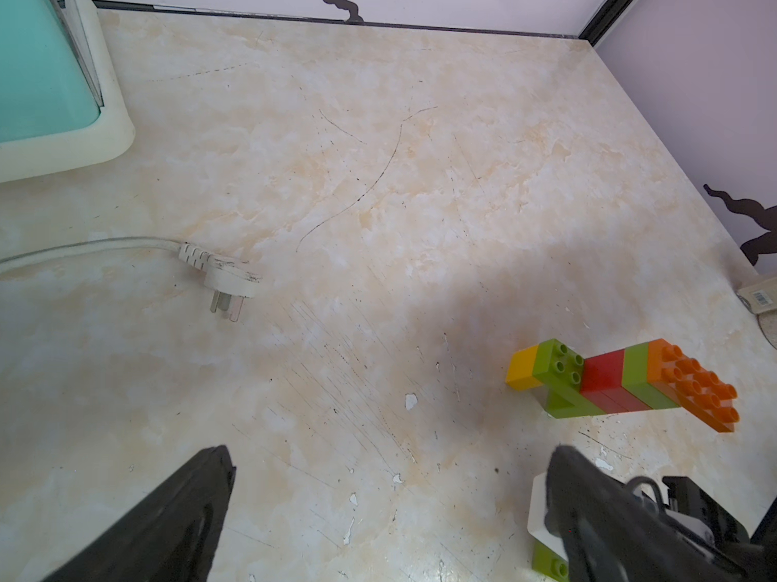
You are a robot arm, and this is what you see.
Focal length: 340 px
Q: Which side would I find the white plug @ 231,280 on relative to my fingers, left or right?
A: The lateral correction needed for the white plug @ 231,280 is to the left.
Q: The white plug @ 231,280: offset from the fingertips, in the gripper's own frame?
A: The TCP reaches the white plug @ 231,280 after a tool-frame translation of 0.109m left, 0.028m down and 0.156m forward.
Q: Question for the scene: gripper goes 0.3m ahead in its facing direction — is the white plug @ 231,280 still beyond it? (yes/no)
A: No
